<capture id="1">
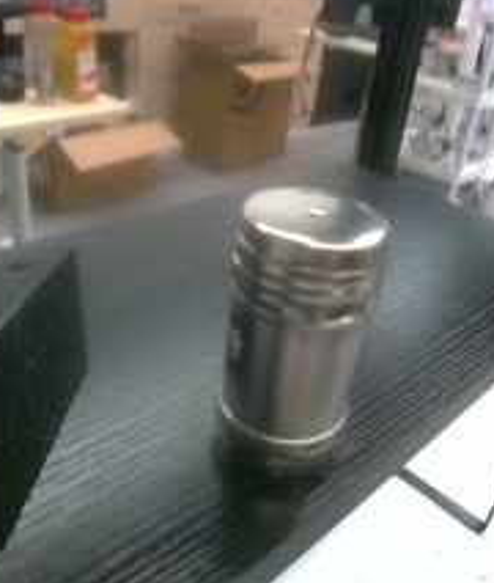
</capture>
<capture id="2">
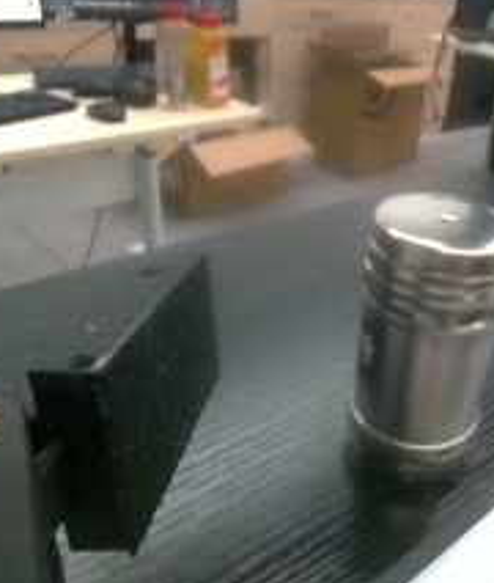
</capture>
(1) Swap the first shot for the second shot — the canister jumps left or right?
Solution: Right.
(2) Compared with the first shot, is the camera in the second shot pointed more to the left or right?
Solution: Left.
